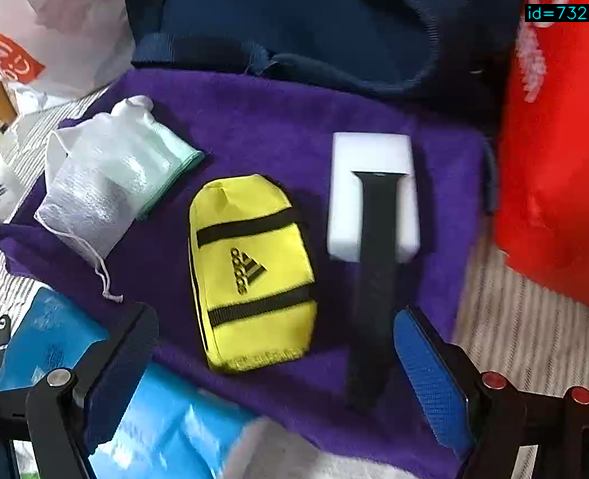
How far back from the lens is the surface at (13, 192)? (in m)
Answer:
0.151 metres
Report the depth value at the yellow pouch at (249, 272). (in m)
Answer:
0.184 metres
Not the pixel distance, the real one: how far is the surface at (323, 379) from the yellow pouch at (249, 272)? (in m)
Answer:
0.072 metres
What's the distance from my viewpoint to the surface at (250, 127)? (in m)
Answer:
0.263 metres
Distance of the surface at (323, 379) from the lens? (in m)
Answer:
0.178 metres
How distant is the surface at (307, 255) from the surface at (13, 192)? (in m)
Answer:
0.179 metres
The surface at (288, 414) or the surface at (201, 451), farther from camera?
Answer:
the surface at (288, 414)
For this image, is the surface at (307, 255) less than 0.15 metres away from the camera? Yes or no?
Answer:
no
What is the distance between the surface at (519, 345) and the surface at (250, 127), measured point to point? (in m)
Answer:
0.252 metres
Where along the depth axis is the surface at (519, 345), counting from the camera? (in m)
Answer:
0.174 metres
